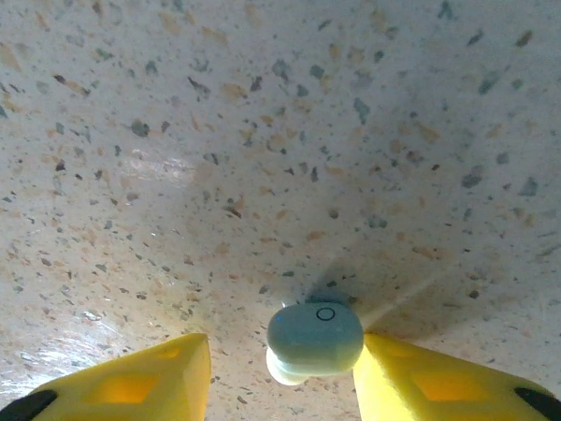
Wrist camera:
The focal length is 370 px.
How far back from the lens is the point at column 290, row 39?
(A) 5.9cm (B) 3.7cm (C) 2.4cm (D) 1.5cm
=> A
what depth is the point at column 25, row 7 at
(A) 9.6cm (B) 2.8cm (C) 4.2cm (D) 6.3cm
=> D
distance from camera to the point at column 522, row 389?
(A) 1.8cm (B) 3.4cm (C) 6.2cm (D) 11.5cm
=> C
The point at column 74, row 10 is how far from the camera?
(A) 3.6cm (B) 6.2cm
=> B
